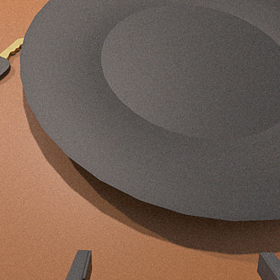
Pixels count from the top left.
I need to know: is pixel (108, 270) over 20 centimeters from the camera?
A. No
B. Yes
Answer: A.
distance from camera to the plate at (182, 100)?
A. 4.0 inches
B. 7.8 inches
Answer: B.
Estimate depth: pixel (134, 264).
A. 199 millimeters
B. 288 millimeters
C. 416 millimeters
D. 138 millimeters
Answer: D.
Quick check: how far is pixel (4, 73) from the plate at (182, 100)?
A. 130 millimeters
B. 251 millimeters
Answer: A.
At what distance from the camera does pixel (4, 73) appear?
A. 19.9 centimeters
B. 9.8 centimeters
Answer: A.
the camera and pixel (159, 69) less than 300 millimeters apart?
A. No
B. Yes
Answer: B.
